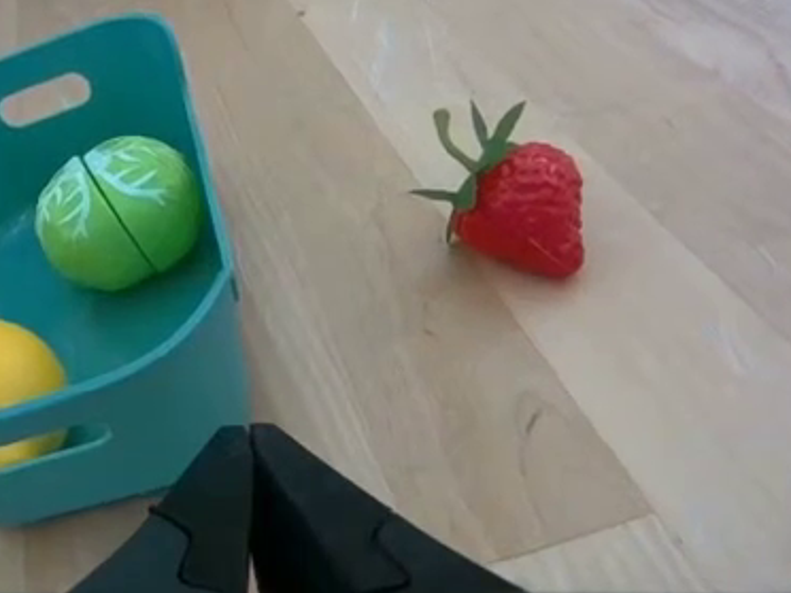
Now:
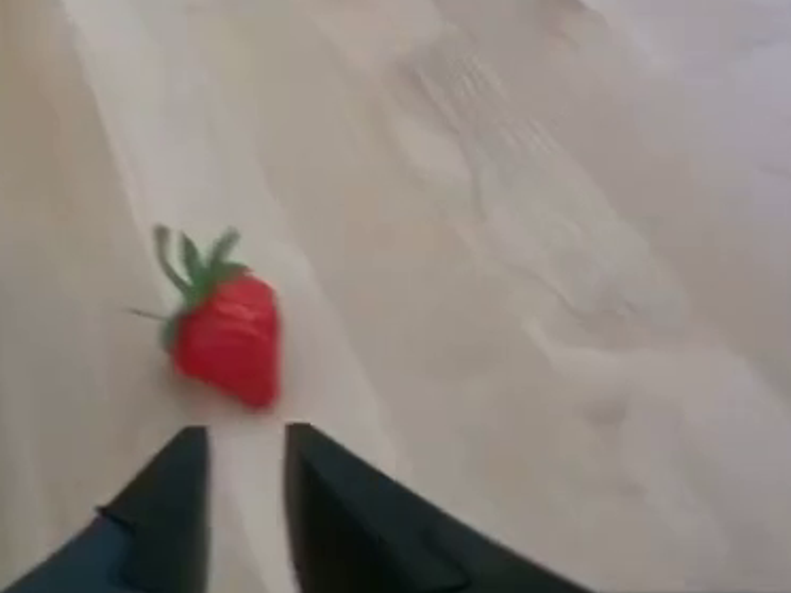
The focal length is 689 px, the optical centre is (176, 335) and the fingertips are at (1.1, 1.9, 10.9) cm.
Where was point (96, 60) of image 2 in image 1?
[325, 25]
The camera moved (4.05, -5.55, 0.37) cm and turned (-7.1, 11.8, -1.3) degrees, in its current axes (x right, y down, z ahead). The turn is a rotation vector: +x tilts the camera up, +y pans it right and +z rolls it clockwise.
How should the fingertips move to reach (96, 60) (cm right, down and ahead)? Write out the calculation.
In image 1: (325, 25)
Lens distortion: small
Corrected for the turn = (325, 25) rotated by (7.1, -11.8, 1.3) degrees = (194, -73)
Disparity in y = -73 − 60 = -133 px
Pixels from centre = -73 − 335 = -408 px
Depth = (focal length × move down − pixels from centre × move ahead) / disparity = (689 × (-5.55) − (-408) × 0.37) / (-133) = (-3823.95 − (-150.96)) / (-133) = -3672.99 / (-133) = 27.6 cm
Right of the camera = (x − centre x) × depth / focal length = (96 − 176) × 27.6 / 689 = -3.2 cm
Down from the camera = (y − centre y) × depth / focal length = (60 − 335) × 27.6 / 689 = -11.0 cm
From the fingertips = (right, down, depth) − fingertips = (-3.2, -11.0, 27.6) − (1.1, 1.9, 10.9) = (-4.3, -12.9, 16.7) cm
Between the fingers? no
